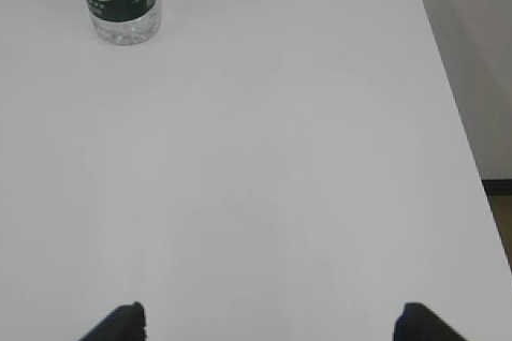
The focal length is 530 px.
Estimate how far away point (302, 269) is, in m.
0.357
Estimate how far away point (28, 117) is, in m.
0.412
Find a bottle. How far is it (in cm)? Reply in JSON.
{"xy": [121, 6], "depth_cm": 39.7}
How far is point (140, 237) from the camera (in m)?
0.364
